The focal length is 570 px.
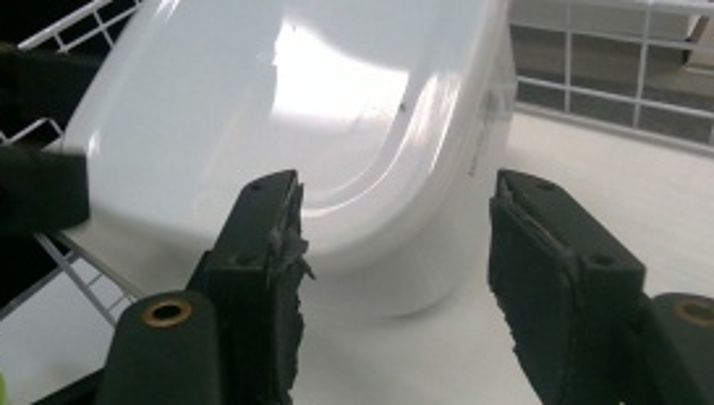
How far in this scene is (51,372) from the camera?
0.454 meters

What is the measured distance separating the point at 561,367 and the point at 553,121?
16.6 centimetres

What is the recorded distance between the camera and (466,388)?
15.6 centimetres

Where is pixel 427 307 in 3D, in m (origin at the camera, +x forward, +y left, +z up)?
(0.174, -0.021, -0.032)

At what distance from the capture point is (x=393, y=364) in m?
0.165

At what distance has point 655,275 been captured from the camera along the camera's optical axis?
168 millimetres

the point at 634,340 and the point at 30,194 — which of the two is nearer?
the point at 634,340

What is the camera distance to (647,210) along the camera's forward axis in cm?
18.4

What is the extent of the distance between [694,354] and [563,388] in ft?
0.057

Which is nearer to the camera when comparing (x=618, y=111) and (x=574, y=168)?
(x=574, y=168)

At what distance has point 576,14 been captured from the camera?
1.673 metres

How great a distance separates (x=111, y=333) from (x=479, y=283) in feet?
1.269

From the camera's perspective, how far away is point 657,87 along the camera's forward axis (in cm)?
153.1

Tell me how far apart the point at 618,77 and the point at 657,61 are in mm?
132

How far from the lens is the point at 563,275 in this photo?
73mm

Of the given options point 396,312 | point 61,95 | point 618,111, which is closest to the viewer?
point 396,312

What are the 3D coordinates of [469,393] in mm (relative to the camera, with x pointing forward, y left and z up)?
(155, -30, -51)
